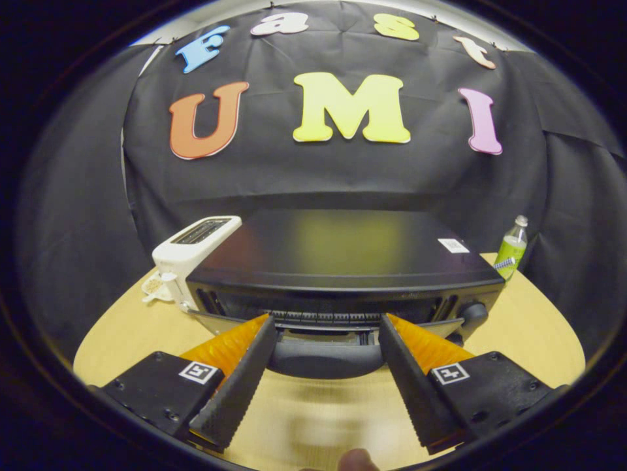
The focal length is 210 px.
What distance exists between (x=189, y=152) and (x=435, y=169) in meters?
0.744

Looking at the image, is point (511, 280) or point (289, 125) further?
point (289, 125)

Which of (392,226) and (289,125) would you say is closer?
(392,226)

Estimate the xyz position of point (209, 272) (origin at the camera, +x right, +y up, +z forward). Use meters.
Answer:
(-0.092, -0.036, 0.172)

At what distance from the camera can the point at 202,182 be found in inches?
22.23

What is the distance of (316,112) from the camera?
506mm

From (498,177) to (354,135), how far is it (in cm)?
52.3

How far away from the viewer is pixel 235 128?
52.1cm

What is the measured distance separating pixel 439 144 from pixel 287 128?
44.2 centimetres

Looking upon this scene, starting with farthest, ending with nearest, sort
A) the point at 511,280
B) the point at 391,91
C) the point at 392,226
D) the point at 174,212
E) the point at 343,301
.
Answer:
the point at 174,212 > the point at 391,91 > the point at 511,280 > the point at 392,226 > the point at 343,301

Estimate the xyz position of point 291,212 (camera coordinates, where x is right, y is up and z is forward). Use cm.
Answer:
(-3.3, 3.9, 31.8)

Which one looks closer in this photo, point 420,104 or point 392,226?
point 392,226

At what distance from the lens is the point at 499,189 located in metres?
0.517

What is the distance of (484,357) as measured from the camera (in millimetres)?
56

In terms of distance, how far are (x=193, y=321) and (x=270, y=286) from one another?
28.4cm

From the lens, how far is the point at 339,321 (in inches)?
6.16

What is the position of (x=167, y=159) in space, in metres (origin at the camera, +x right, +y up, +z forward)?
(-0.490, 0.290, 0.546)

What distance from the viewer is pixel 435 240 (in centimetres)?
21.5

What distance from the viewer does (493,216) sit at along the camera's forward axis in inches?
21.67

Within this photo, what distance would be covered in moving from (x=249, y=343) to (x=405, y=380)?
0.088 m

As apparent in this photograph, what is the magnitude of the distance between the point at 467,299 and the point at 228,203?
60.2 centimetres

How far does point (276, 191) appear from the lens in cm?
56.2

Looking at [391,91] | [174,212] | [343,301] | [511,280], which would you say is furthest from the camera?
[174,212]
